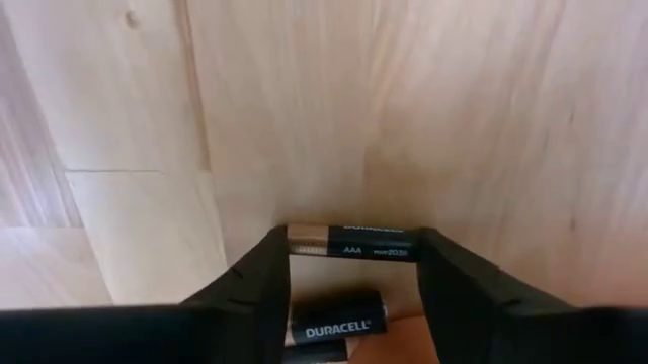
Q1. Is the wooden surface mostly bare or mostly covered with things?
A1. The wooden surface is mostly bare.

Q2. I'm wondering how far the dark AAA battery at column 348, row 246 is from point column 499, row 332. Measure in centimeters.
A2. 4.4

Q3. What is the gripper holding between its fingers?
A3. A Duracell AAA battery

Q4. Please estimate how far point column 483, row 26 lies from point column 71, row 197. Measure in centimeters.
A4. 12.3

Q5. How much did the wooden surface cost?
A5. Can't tell from the photo

